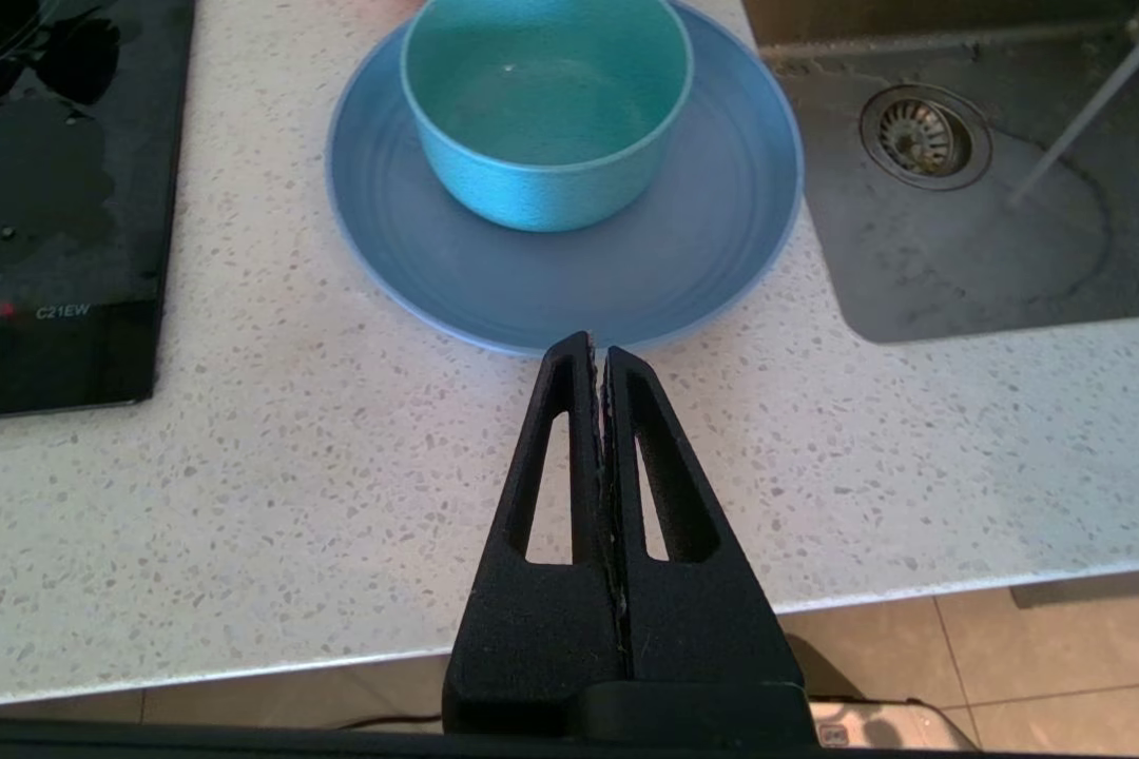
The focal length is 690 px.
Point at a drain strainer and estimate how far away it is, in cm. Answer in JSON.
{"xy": [924, 128], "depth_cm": 34.1}
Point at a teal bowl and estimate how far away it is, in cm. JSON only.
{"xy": [544, 80], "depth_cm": 32.5}
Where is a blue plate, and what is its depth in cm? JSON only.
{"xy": [633, 277], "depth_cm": 29.2}
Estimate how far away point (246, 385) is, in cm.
28.5
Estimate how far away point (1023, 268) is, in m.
0.32
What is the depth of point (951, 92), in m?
0.35
